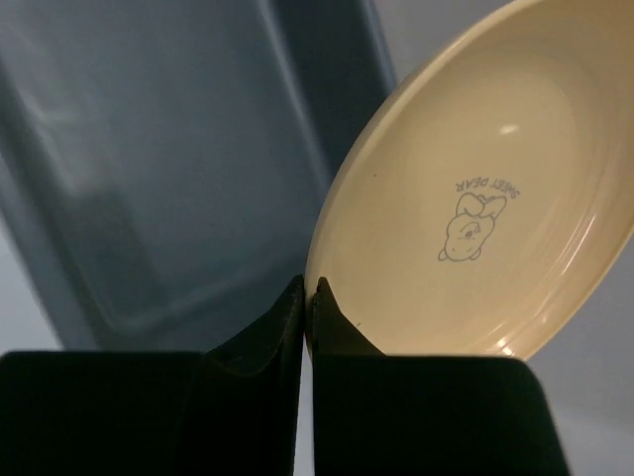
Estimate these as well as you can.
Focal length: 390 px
**hey which is further back, the plate at pixel x=465, y=198 or point x=282, y=335**
plate at pixel x=465, y=198

**hey which is further back, point x=578, y=365 or point x=161, y=277**
point x=578, y=365

**hey which is further back, point x=502, y=280 or the plastic bin at pixel x=148, y=159**
plastic bin at pixel x=148, y=159

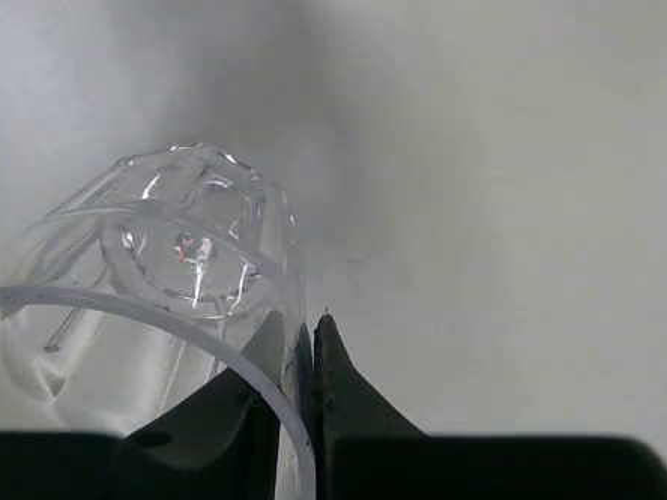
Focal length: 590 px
**hey which is further back, point x=529, y=490 or point x=196, y=5**
point x=196, y=5

**hey which is further back, point x=398, y=422 or point x=208, y=240**
point x=208, y=240

**hey which is further back, point x=646, y=183 or point x=263, y=23**
point x=646, y=183

